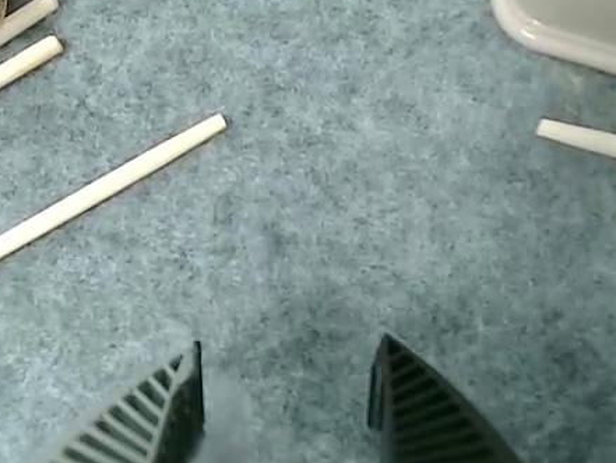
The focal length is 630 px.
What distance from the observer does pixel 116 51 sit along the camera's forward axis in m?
0.17

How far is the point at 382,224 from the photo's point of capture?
6.36 inches

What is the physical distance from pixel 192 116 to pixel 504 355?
0.318ft

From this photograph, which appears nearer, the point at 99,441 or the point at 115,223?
the point at 99,441

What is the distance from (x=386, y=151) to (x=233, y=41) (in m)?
0.05

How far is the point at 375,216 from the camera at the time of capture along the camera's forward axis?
0.16m

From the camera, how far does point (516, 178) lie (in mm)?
163

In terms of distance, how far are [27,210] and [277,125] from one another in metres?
0.07

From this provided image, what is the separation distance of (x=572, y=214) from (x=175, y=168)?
99 mm

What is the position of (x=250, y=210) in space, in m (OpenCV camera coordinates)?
(-0.015, -0.005, 0.163)

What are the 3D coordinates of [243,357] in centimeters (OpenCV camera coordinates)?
(-1.6, 3.1, 15.5)

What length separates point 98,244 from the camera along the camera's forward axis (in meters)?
0.16

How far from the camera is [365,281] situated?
0.16 metres

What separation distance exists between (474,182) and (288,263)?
5.1cm

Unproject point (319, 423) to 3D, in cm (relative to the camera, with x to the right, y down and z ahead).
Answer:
(0.3, 4.4, 14.6)

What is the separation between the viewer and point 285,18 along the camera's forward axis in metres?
0.17

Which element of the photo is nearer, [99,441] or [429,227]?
[99,441]

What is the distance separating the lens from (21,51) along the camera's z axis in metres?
0.17

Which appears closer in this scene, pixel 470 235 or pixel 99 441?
pixel 99 441

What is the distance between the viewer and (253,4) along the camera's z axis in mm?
175

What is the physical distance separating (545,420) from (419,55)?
9.4cm
